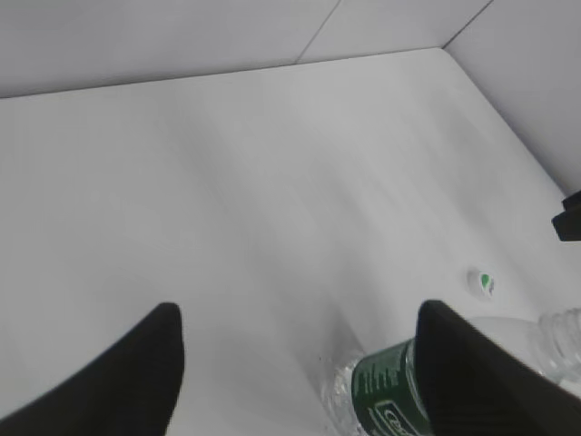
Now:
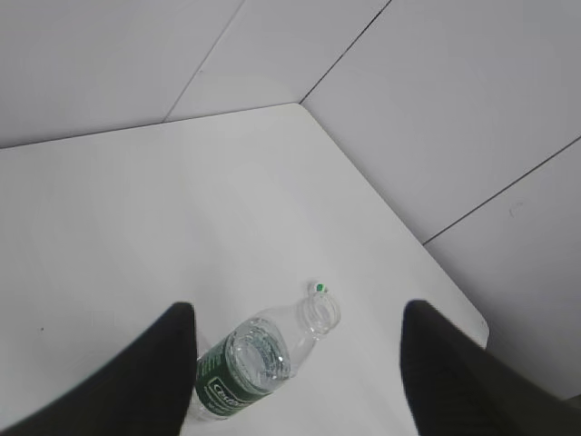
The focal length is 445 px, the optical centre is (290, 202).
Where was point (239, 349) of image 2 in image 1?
hidden
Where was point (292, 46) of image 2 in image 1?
out of view
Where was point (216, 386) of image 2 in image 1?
[388, 412]
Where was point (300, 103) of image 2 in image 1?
[444, 48]
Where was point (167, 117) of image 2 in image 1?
[300, 58]
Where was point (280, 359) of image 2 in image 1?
hidden
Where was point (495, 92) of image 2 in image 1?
out of view
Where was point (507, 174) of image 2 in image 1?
out of view
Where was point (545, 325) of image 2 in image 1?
out of view
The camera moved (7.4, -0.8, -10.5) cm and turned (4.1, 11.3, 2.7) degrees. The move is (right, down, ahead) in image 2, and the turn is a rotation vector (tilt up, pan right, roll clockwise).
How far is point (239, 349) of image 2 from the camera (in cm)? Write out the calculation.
Match in image 1: hidden, so can't triangulate
Depth ≈ 36.3 cm
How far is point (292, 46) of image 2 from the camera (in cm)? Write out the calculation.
Match in image 1: out of view, so can't triangulate
Depth ≈ 70.6 cm
